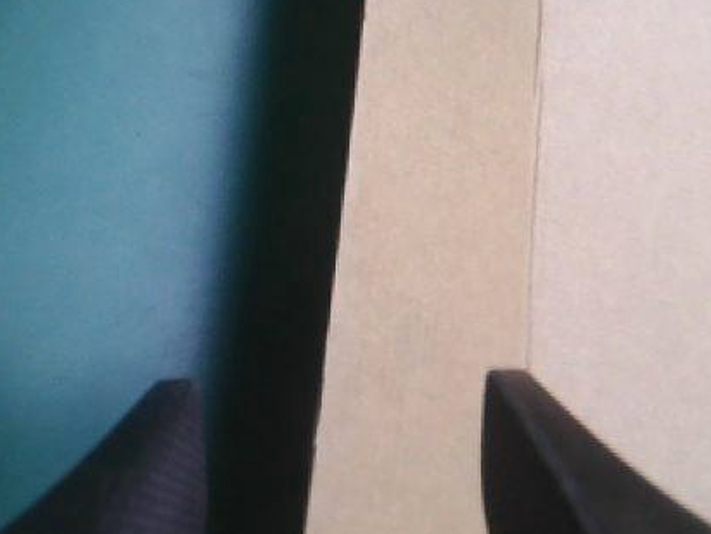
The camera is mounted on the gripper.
The camera is separated from the point at column 473, row 398 by 0.253 m.
The camera's distance to the point at column 153, row 156 comes out to 0.226 m.
Of the two, the point at column 599, row 502 and the point at column 682, row 362, the farther is the point at column 682, row 362.
The estimated depth of the point at column 623, row 330 from the camera is 0.296 m.
